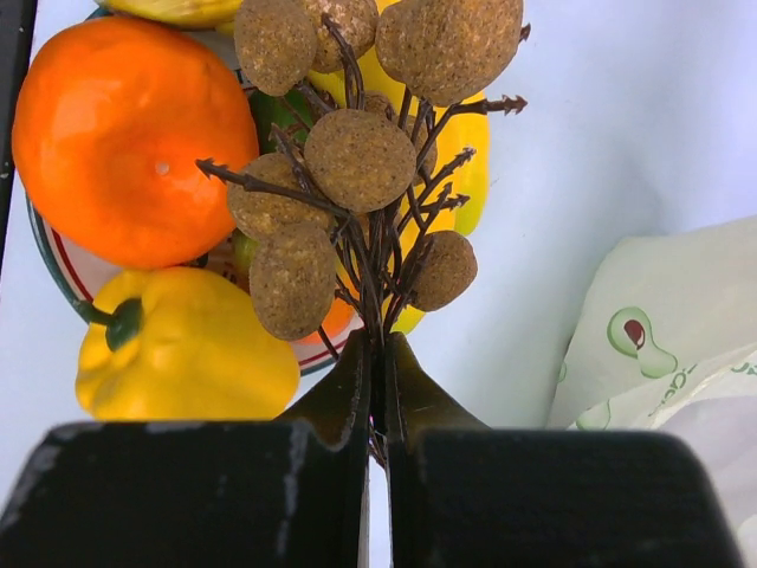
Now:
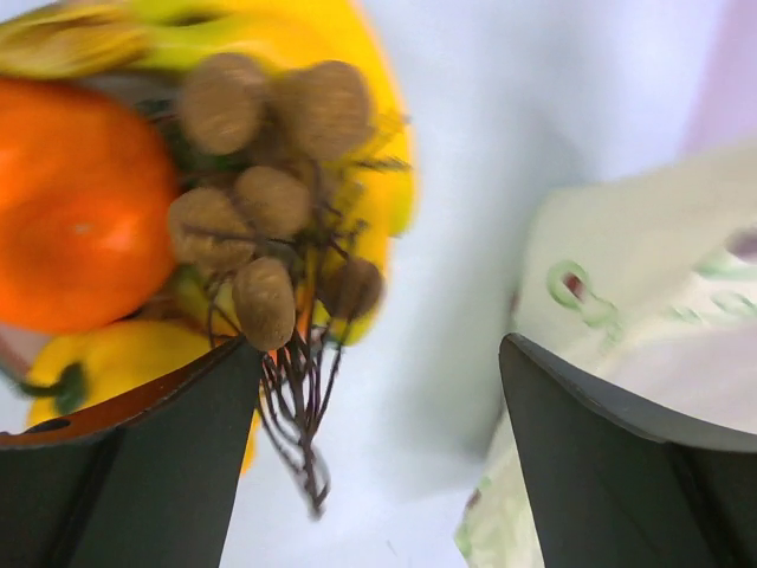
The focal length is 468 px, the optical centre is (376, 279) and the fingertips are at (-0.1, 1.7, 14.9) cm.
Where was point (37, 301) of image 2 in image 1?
[110, 230]
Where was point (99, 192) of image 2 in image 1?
[187, 135]
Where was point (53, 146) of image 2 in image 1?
[153, 83]
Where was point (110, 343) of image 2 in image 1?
[169, 284]
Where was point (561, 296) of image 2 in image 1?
[620, 343]
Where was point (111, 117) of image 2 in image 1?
[208, 66]
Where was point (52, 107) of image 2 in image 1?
[159, 46]
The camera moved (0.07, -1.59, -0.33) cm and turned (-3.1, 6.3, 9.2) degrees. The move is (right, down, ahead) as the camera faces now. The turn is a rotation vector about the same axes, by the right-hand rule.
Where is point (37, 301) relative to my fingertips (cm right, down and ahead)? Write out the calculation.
Match in image 1: (110, 230)
Lens distortion: small
With the camera's turn undone = (110, 230) rotated by (3.1, -6.3, -9.2) degrees = (29, 251)
Disparity in y = 251 - 301 = -50 px
Pixels from centre = 251 - 279 = -28 px
Depth = (focal length * move down - pixels from centre * move ahead) / disparity = (468 * (-1.59) - (-28) * (-0.33)) / (-50) = (-744.12 - 9.24) / (-50) = -753.36 / (-50) = 15.1 cm
Right of the camera ~ -11.1 cm
Down from the camera ~ 0.7 cm
From the fingertips = (right, down, depth) - fingertips = (-11.1, 0.7, 15.1) - (-0.1, 1.7, 14.9) = (-11.0, -1.0, 0.2) cm
Between the fingers? no
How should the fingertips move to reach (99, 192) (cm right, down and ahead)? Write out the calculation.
Match in image 1: (187, 135)
Lens distortion: small
With the camera's turn undone = (187, 135) rotated by (3.1, -6.3, -9.2) degrees = (96, 137)
Disparity in y = 137 - 192 = -55 px
Pixels from centre = 137 - 279 = -142 px
Depth = (focal length * move down - pixels from centre * move ahead) / disparity = (468 * (-1.59) - (-142) * (-0.33)) / (-55) = (-744.12 - 46.86) / (-55) = -790.98 / (-55) = 14.4 cm
Right of the camera = (x - centre x) * depth / focal length = (99 - 376) * 14.4 / 468 = -8.5 cm
Down from the camera = (y - centre y) * depth / focal length = (192 - 279) * 14.4 / 468 = -2.7 cm
From the fingertips = (right, down, depth) - fingertips = (-8.5, -2.7, 14.4) - (-0.1, 1.7, 14.9) = (-8.4, -4.4, -0.5) cm
Between the fingers? no
